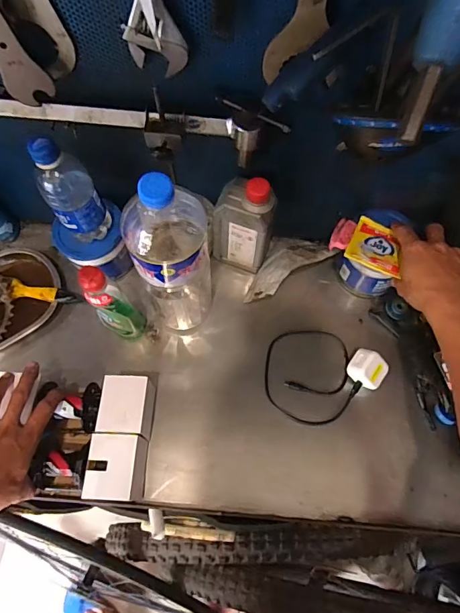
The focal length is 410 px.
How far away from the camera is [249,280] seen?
2.188ft

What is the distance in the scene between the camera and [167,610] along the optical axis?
3.736 feet

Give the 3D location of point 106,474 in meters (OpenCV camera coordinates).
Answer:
(-0.145, 0.197, 0.486)

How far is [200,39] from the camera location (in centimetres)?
40.1

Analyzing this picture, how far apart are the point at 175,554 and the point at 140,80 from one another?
70.6 cm

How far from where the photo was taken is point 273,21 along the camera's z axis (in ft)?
1.221

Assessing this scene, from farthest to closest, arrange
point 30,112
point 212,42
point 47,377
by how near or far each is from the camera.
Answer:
point 47,377 > point 30,112 > point 212,42

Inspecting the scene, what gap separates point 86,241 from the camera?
0.583 meters

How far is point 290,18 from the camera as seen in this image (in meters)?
0.368

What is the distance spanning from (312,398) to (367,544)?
12.77 inches

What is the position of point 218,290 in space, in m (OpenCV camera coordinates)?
(-0.019, -0.026, 0.665)

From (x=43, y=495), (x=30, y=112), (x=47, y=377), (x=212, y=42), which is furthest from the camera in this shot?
(x=47, y=377)

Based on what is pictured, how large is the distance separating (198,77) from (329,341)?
0.391m

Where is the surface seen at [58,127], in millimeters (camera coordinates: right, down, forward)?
(-203, -212, 490)

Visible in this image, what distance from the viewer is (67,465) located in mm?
512

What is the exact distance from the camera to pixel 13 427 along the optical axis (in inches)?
18.89

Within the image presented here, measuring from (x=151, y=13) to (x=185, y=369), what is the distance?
435 mm

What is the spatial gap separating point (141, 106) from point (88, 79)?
5.9 cm

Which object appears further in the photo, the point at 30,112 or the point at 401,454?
the point at 401,454

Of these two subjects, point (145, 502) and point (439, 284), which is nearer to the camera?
point (439, 284)

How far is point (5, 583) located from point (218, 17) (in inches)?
65.63

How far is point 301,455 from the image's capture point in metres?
0.560
